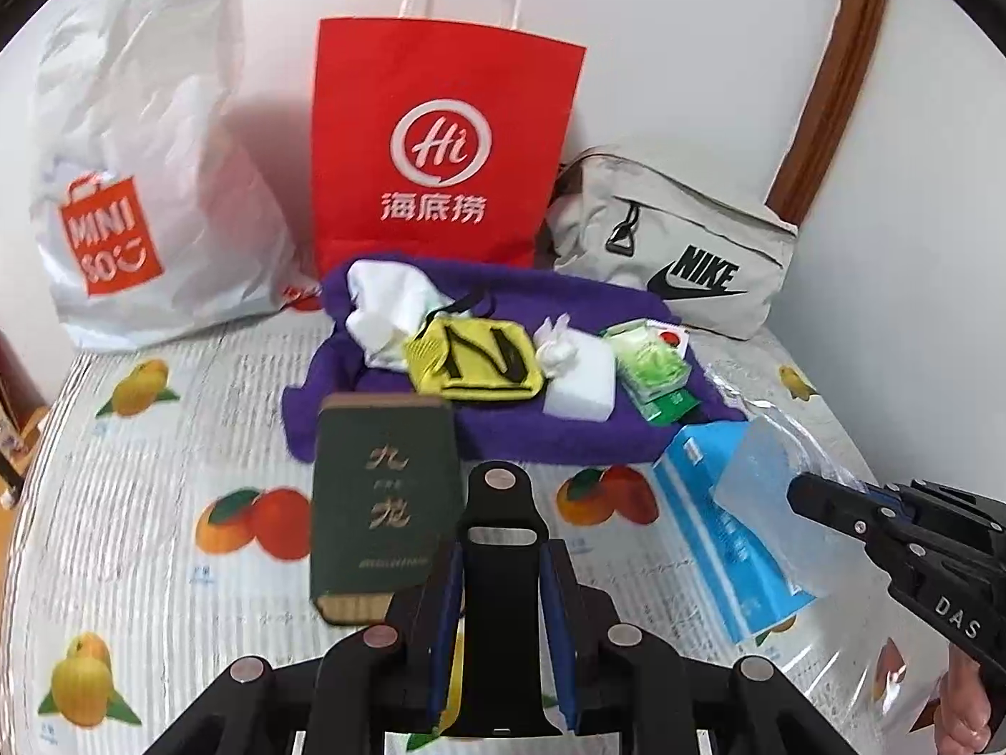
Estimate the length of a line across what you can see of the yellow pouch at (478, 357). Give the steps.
Real size ≈ 10.2 cm
Edges: (403, 353), (537, 361)
Size in pixels = √((537 - 403)² + (361 - 353)²) = 134 px
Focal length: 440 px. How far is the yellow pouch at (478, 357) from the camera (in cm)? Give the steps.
Depth = focal length × real size / size in pixels = 440 × 10.2 / 134 = 33.5 cm
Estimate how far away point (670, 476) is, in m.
0.317
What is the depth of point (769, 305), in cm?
50.4
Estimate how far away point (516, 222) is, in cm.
39.3
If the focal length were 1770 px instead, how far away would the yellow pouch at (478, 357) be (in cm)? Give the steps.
Depth = focal length × real size / size in pixels = 1770 × 10.2 / 134 = 134.7 cm
